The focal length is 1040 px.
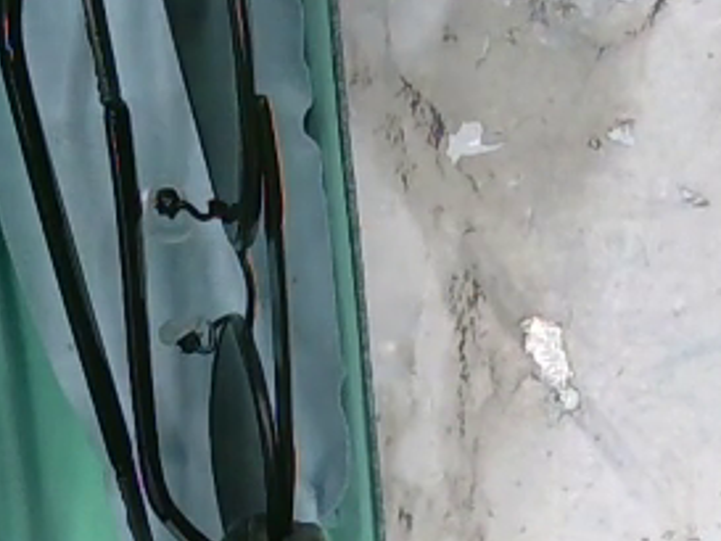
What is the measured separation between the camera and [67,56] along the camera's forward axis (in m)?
0.163

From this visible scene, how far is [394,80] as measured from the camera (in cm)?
18.6

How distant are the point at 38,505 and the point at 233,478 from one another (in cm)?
4.3

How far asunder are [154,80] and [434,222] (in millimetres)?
58

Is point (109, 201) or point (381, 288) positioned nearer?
point (109, 201)

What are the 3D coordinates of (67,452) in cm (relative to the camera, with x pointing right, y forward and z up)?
(-5.3, 18.2, -3.3)

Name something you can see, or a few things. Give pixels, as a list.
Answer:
- dark wire-frame sunglasses (236, 415)

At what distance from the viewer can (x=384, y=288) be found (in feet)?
0.627

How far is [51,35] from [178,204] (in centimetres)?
3.3

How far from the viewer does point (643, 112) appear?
0.626 ft

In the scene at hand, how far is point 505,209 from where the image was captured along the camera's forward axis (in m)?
0.191

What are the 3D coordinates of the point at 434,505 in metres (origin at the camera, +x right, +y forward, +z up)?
(0.014, 0.198, -0.046)

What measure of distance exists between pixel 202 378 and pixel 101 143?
0.039 meters

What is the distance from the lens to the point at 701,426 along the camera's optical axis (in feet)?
0.659

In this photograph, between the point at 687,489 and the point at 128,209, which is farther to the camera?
the point at 687,489

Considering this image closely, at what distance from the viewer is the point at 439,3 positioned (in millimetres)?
185

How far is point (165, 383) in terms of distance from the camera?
6.32 inches
